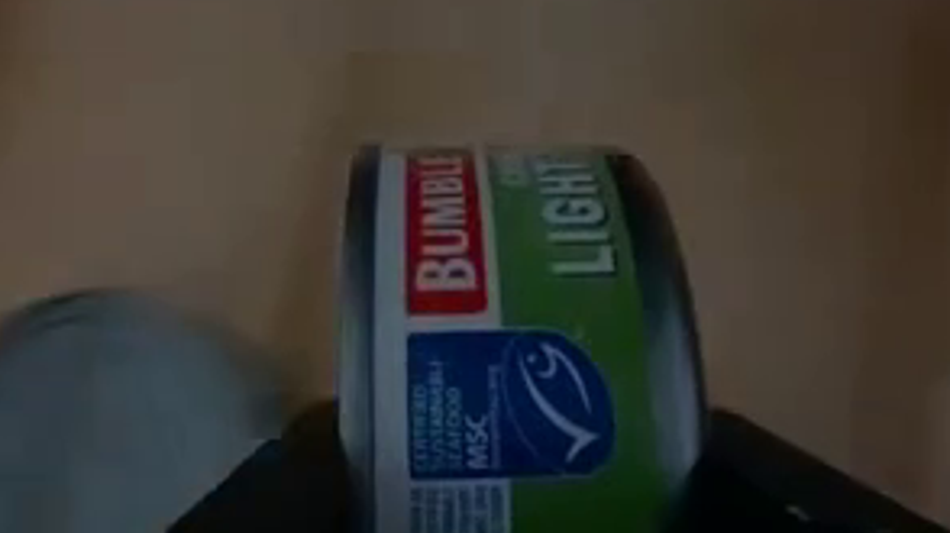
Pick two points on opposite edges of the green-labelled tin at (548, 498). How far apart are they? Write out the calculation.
Actual span ≈ 2.6 cm
Edge pixels: (366, 505), (683, 493)
Span in pixels = √((683 - 366)² + (505 - 493)²) = 317 px
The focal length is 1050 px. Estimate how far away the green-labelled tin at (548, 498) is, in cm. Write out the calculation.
Distance = focal length · actual span / span in pixels = 1050 · 2.6 / 317 = 8.6 cm
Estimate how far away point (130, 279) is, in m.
0.266
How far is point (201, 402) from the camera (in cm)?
21.4
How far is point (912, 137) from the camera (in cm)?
21.0
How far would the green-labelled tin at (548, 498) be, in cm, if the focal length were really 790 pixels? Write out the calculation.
Distance = focal length · actual span / span in pixels = 790 · 2.6 / 317 = 6.5 cm
